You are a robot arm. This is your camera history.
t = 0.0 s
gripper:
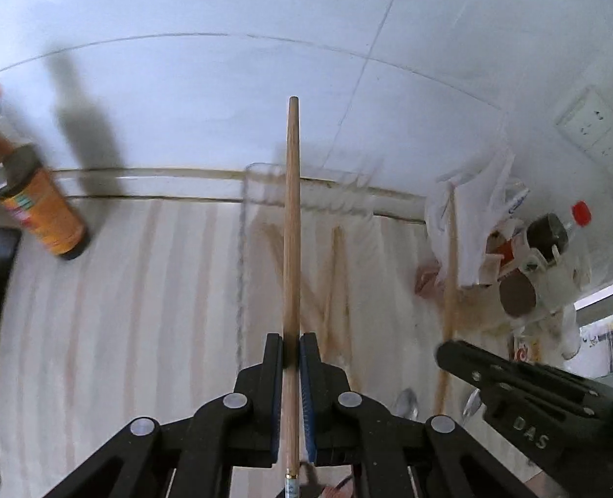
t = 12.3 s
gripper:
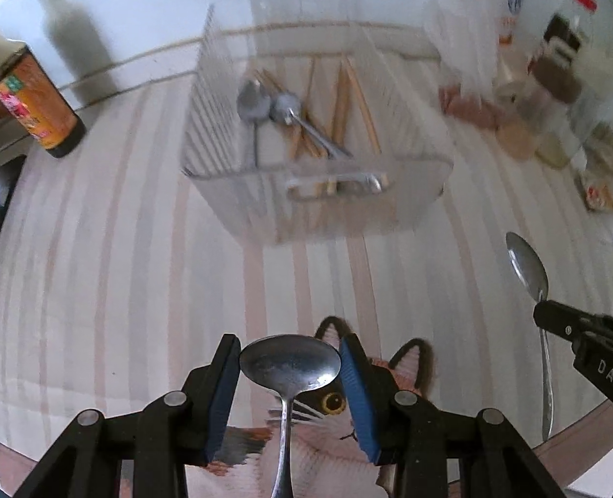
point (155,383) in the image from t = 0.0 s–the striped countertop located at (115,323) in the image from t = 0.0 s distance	8.5cm.
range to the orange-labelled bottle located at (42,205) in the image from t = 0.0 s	21.1cm.
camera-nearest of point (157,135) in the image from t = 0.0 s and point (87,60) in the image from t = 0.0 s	Point (87,60) in the image from t = 0.0 s.
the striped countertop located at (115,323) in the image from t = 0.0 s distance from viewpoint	28.8cm.
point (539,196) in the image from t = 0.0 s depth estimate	38.9cm.
